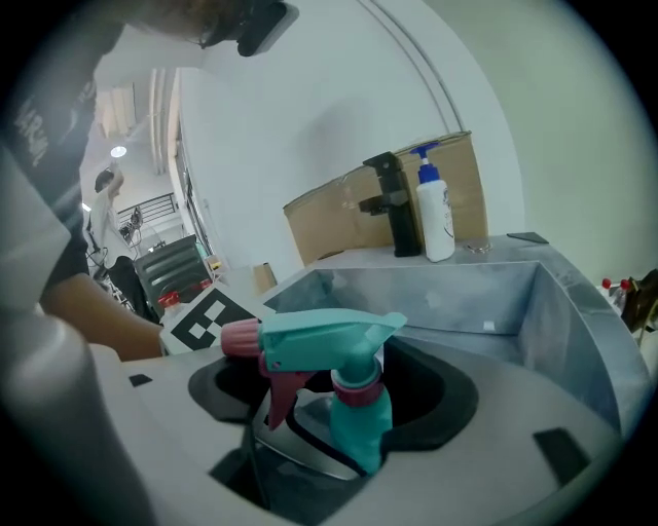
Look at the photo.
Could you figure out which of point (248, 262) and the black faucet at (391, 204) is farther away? Point (248, 262).
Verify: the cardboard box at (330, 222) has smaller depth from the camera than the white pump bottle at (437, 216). No.
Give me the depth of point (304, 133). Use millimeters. Approximately 413 mm.
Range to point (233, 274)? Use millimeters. Approximately 947 mm.
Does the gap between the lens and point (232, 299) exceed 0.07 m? Yes.
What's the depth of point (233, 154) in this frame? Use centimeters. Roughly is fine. Approximately 70 cm.
